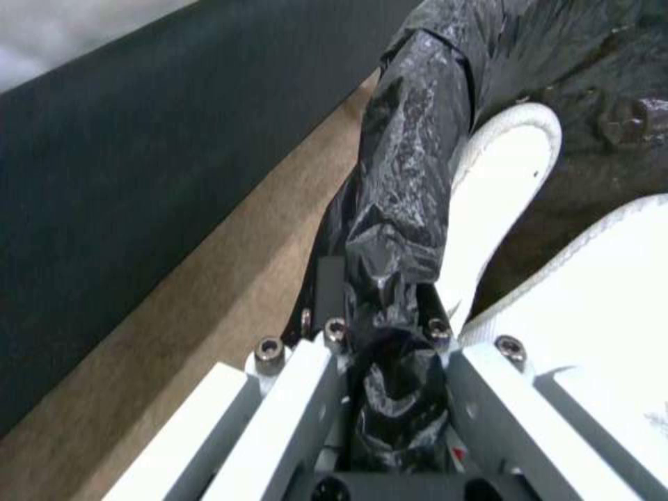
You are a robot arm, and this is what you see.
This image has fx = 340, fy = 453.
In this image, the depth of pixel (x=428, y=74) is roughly 0.13m.
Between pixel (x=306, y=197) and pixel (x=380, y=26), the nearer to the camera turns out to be pixel (x=380, y=26).
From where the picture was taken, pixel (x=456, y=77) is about 0.13m away.
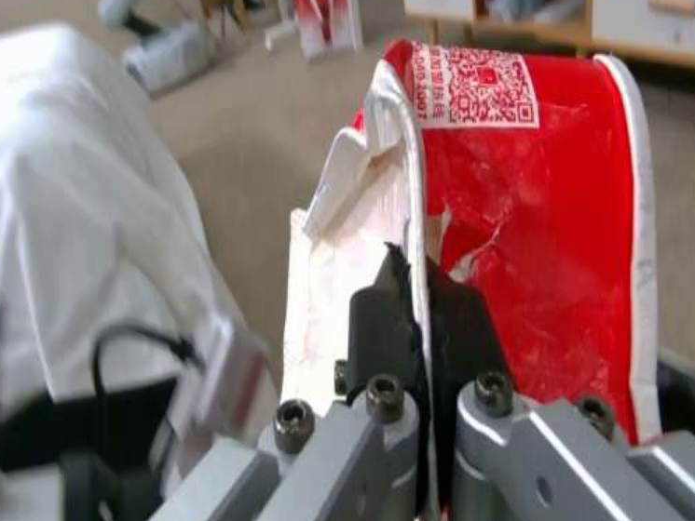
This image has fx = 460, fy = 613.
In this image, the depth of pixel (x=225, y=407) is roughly 0.22m.
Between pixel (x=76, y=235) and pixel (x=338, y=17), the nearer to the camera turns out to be pixel (x=76, y=235).
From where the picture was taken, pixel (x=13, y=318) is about 0.41m away.
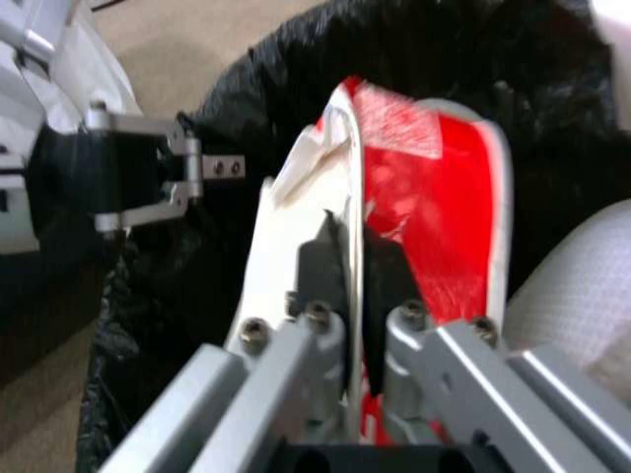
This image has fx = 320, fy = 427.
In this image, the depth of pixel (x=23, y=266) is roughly 0.44m.
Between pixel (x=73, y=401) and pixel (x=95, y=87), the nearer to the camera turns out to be pixel (x=95, y=87).
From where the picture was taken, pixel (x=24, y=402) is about 0.59m away.
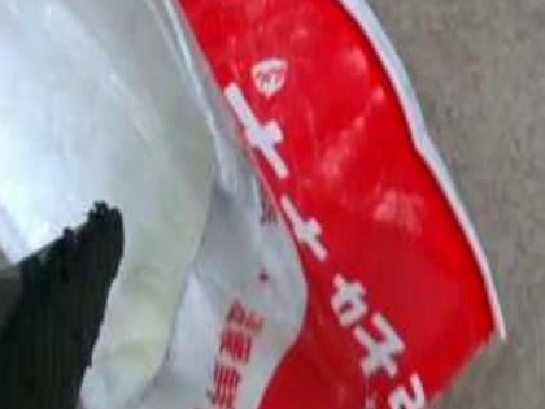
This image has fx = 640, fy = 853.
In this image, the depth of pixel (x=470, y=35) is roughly 0.20m.
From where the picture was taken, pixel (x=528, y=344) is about 0.18m away.
